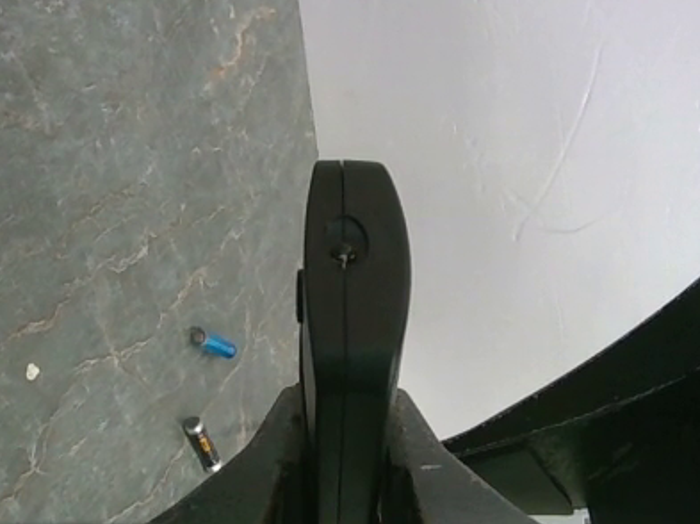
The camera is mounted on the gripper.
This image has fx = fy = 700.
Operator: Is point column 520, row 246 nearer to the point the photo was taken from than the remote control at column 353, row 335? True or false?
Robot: false
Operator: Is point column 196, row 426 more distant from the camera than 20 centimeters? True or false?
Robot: true
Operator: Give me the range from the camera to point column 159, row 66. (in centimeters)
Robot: From the lens, point column 159, row 66 is about 38.9 centimeters away.
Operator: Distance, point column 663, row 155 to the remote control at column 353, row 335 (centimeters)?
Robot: A string stretched from point column 663, row 155 to the remote control at column 353, row 335 would measure 67.0 centimeters.
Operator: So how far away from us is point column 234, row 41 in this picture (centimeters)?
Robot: The z-distance from the camera to point column 234, row 41 is 50.3 centimeters.
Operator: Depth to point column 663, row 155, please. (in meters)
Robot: The distance between the lens and point column 663, row 155 is 0.674 meters.
